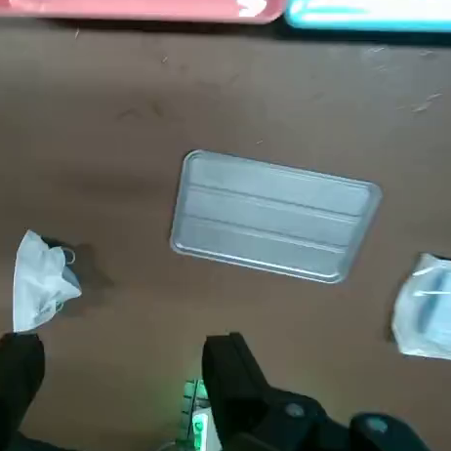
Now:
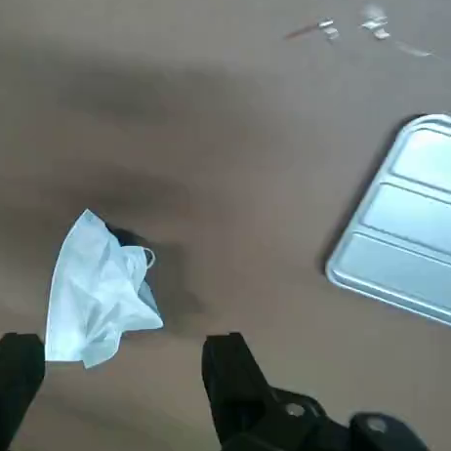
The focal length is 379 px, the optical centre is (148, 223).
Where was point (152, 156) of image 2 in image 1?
[60, 192]
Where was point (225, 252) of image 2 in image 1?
[114, 243]
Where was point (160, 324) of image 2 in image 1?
[79, 293]
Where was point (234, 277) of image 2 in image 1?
[124, 258]
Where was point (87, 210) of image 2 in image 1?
[29, 230]
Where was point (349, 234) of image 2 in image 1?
[178, 221]
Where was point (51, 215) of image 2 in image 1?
[6, 237]
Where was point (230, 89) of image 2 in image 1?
[93, 149]
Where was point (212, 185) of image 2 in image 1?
[97, 204]
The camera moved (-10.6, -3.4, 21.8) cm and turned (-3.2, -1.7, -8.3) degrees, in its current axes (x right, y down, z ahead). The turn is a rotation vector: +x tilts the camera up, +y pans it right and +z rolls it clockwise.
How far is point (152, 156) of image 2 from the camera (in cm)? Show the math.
Match in image 1: (60, 192)
Lens distortion: small
With the camera's turn undone = (60, 192) rotated by (3.2, 1.7, 8.3) degrees = (78, 159)
Disparity in x = 78 - 152 = -74 px
Pixels from centre = 78 - 148 = -70 px
Depth = (focal length * move right - pixels from centre * move ahead) / disparity = (379 * (-10.6) - (-70) * 21.8) / (-74) = (-4017.4 - (-1526)) / (-74) = -2491.4 / (-74) = 33.7 cm
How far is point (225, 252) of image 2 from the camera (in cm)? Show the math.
Match in image 1: (114, 243)
Lens distortion: small
With the camera's turn undone = (114, 243) rotated by (3.2, 1.7, 8.3) degrees = (124, 218)
Disparity in x = 124 - 225 = -101 px
Pixels from centre = 124 - 148 = -24 px
Depth = (focal length * move right - pixels from centre * move ahead) / disparity = (379 * (-10.6) - (-24) * 21.8) / (-101) = (-4017.4 - (-523.2)) / (-101) = -3494.2 / (-101) = 34.6 cm
